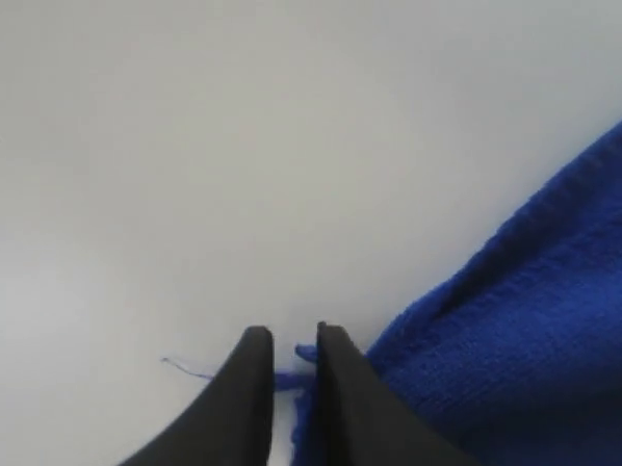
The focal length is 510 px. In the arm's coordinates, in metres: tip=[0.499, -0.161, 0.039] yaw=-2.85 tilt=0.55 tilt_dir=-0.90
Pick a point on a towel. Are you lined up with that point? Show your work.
Towel: pixel (518, 342)
Spot straight below the gripper: (311, 353)
Offset right in the image ≈ 0.049 m
Offset up in the image ≈ 0.006 m
Image right, in the arm's axes = (cos(yaw), sin(yaw)) = (cos(-2.85), sin(-2.85)) = (-0.958, -0.287)
Image up, in the arm's axes = (-sin(yaw), cos(yaw)) = (0.287, -0.958)
Move = offset right × image right + offset up × image up = 0.049 × (-0.958, -0.287) + 0.006 × (0.287, -0.958) = (-0.045, -0.020) m
Goal = tip + move = (0.499, -0.161) + (-0.045, -0.020) = (0.454, -0.181) m
Length of the move = √((-0.045)² + (-0.020)²) = 0.049 m
Lined up (within 0.02 m)? 0.049 ≥ 0.02, so no
